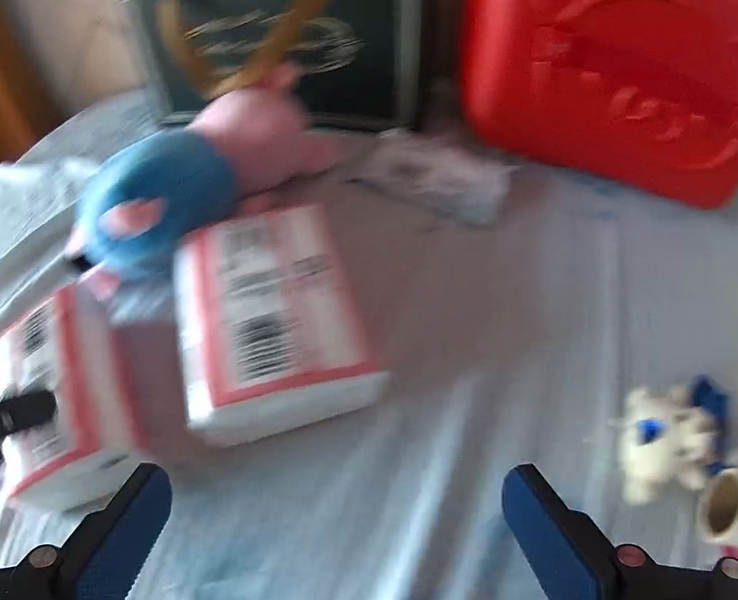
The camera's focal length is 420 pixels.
Point (258, 61) is less than 43 centimeters from camera, true? Yes or no? yes
Can you tell how far point (596, 459) is from the camera? Use a full sentence. In camera coordinates, point (596, 459) has a depth of 18.6 centimeters.
In this picture, how far from the camera is point (566, 78)? Use a full sentence. From where the picture was taken, point (566, 78) is about 24.9 centimeters away.
Distance of point (264, 345) from the lens? Use a full sentence. Point (264, 345) has a depth from the camera of 16.9 centimeters.
